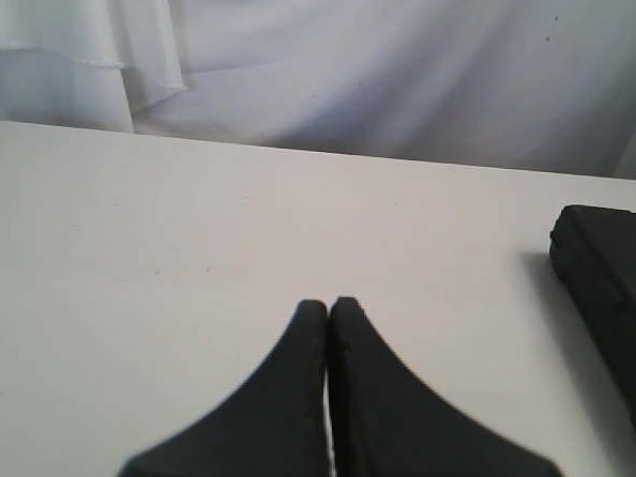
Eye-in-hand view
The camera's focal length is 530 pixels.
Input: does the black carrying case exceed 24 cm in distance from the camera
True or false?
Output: true
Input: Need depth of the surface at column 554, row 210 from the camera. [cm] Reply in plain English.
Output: I'd estimate 59.3 cm.
